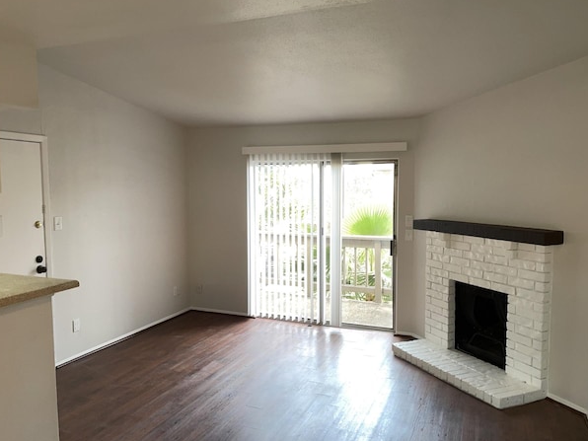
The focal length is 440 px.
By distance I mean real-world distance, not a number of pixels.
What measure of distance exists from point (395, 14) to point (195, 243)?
13.0 feet

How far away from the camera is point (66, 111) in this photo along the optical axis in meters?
3.86

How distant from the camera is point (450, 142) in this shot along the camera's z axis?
411cm

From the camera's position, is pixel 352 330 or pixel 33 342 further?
pixel 352 330

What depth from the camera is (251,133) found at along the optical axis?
5.26 metres

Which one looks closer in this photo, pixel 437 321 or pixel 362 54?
pixel 362 54

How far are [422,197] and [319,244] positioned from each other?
49.0 inches

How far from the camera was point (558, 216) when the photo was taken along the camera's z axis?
10.2ft

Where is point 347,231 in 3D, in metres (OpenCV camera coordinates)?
(0.66, 0.13, 5.41)

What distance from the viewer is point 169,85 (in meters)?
3.89

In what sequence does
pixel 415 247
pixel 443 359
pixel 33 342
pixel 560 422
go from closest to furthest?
pixel 33 342, pixel 560 422, pixel 443 359, pixel 415 247

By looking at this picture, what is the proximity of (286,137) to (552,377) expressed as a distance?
3452mm

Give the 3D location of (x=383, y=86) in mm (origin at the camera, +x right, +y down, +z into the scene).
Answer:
(727, -1093, 3580)

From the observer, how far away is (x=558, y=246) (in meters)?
3.10

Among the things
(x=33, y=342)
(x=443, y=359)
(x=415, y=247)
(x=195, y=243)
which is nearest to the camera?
(x=33, y=342)

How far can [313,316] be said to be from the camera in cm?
507

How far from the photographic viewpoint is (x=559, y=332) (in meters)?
3.11

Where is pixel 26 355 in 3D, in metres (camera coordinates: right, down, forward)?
(-1.14, 0.58, 1.86)

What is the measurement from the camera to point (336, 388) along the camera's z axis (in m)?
3.40

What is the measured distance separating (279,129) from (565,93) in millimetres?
2934

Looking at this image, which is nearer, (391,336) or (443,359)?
(443,359)

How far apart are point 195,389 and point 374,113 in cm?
305

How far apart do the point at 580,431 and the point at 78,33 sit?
3867 mm
